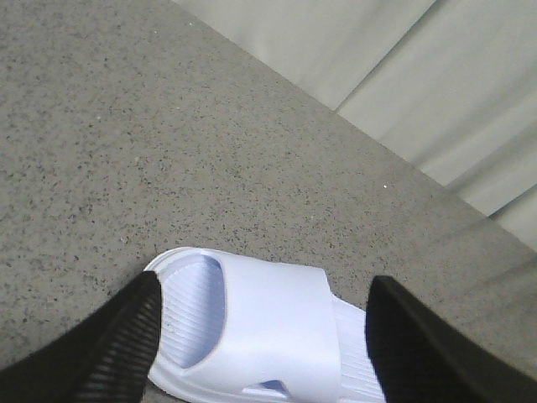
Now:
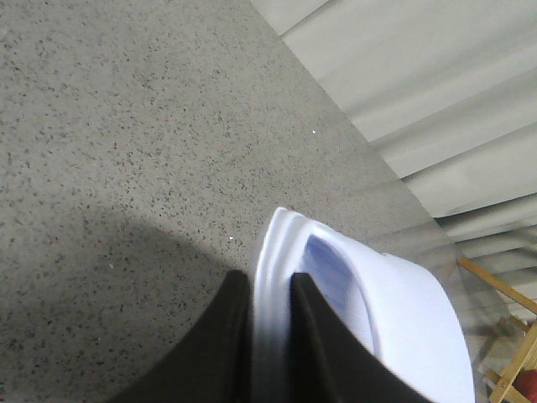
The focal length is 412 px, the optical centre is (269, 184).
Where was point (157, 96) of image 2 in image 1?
[246, 182]
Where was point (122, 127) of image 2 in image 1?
[226, 211]
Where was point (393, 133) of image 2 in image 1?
[465, 172]
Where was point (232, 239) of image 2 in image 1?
hidden
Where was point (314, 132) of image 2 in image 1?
[385, 186]
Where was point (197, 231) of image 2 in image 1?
hidden
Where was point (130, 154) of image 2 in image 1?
[235, 231]
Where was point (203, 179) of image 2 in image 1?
[295, 243]
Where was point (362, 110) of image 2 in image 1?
[428, 158]
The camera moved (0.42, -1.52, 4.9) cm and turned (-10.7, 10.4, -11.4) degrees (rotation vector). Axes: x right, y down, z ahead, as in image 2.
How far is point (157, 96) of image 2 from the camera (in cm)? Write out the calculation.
Same point in image 1: (246, 182)
Lens distortion: small
Corrected for the turn = (246, 182) rotated by (10.7, -10.4, 11.4) degrees = (177, 91)
Disparity in x = 177 - 157 = 20 px
Pixels from centre = 177 - 269 = -92 px
Depth = (focal length × move right - pixels from centre × move ahead) / disparity = (412 × 0.42 - (-92) × 4.9) / 20 = (173.04 - (-450.8)) / 20 = 623.84 / 20 = 31.2 cm
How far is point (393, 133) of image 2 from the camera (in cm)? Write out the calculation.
Same point in image 1: (465, 172)
Lens distortion: small
Corrected for the turn = (465, 172) rotated by (10.7, -10.4, 11.4) degrees = (388, 128)
Disparity in x = 388 - 393 = -5 px, too small to triangulate
Depth ≈ 68.9 cm
